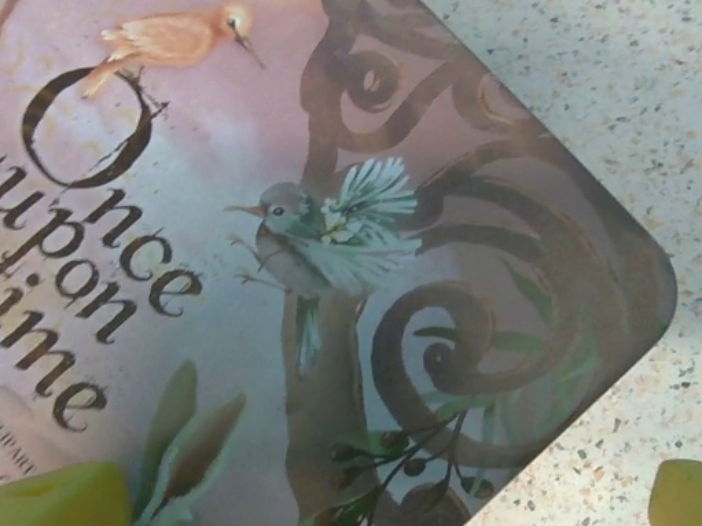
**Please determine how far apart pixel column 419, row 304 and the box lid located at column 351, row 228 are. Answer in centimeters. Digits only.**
2.0

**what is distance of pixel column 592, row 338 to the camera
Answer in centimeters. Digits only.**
10.1

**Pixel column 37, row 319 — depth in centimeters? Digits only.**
10.8

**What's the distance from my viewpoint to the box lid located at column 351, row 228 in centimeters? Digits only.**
10.7

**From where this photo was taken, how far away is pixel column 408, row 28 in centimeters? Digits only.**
11.3

